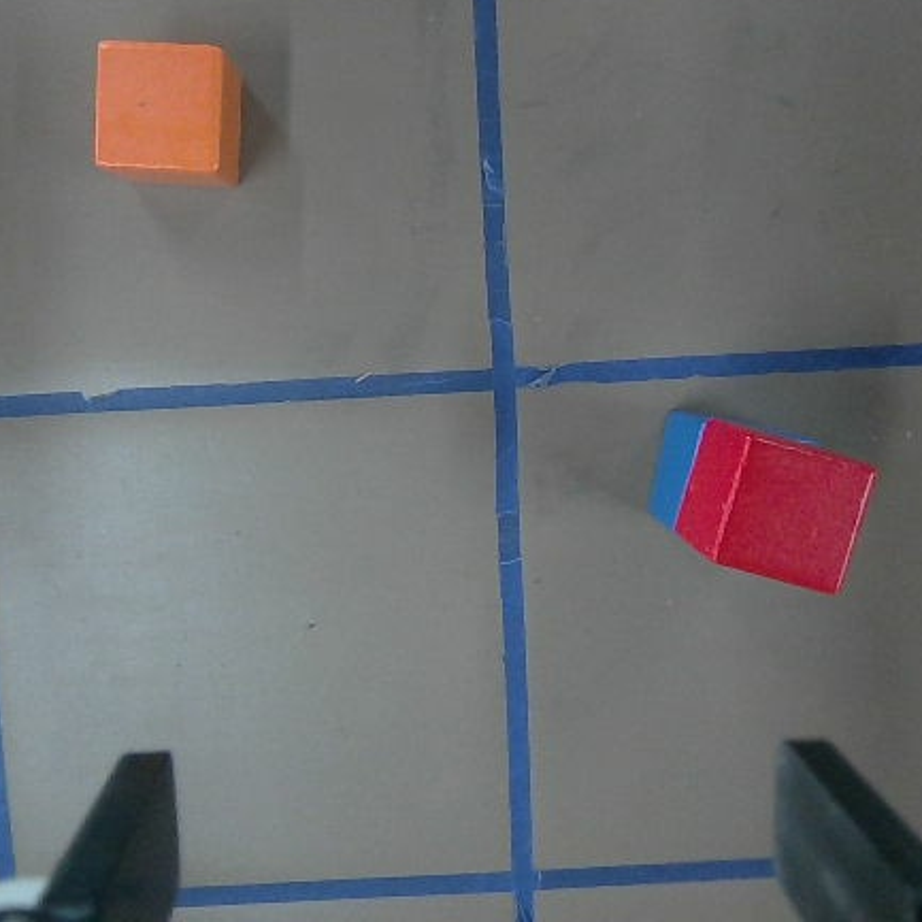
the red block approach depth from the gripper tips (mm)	198
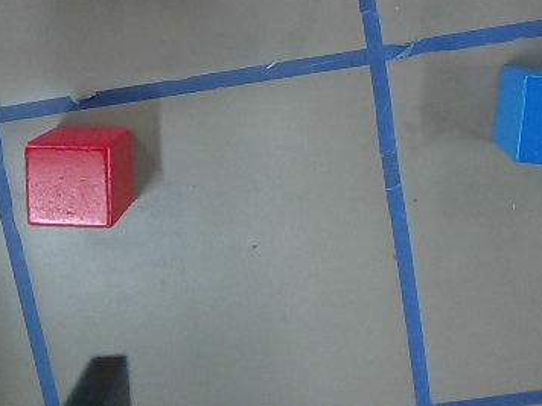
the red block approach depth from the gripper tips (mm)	221
